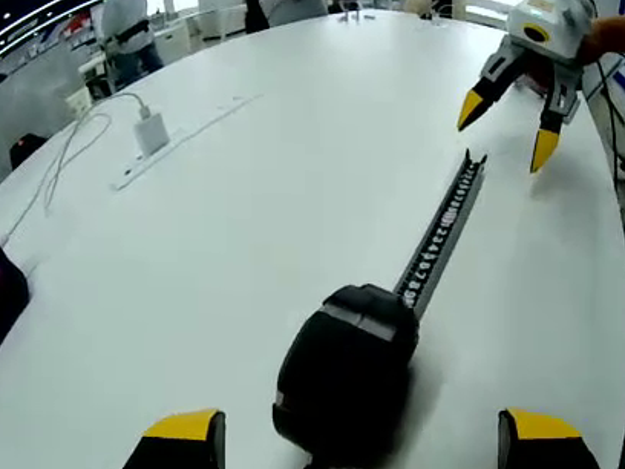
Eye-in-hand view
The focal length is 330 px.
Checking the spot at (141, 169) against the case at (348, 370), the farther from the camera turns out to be the spot at (141, 169).
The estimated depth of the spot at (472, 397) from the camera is seventeen centimetres.
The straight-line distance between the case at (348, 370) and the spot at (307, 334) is two centimetres.
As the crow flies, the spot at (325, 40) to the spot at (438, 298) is ninety-four centimetres.
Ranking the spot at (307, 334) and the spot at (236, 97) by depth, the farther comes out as the spot at (236, 97).
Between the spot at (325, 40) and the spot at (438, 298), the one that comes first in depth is the spot at (438, 298).
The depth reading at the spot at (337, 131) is forty-two centimetres.
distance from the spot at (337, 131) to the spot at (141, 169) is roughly twenty-eight centimetres
